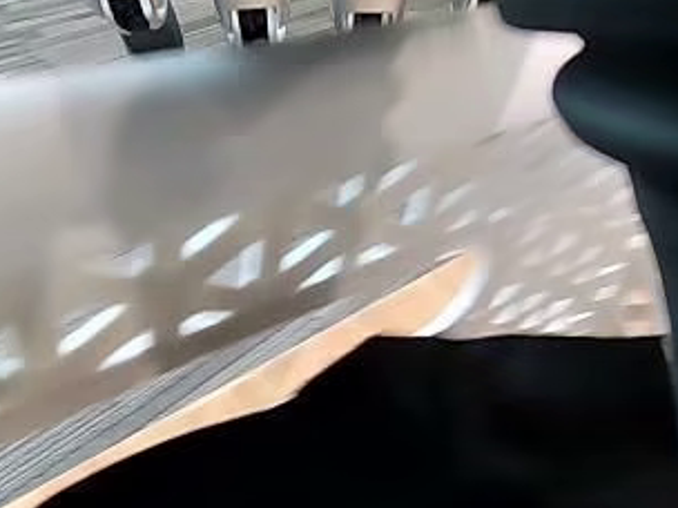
Of the spot at pixel (431, 85) and the spot at pixel (43, 264), the one sitting further away is the spot at pixel (431, 85).
The spot at pixel (592, 357) has a depth from the camera of 6 inches.
The scene depth at the spot at pixel (587, 440) is 5 inches.
From the lens, the spot at pixel (418, 130) is about 6 inches away.
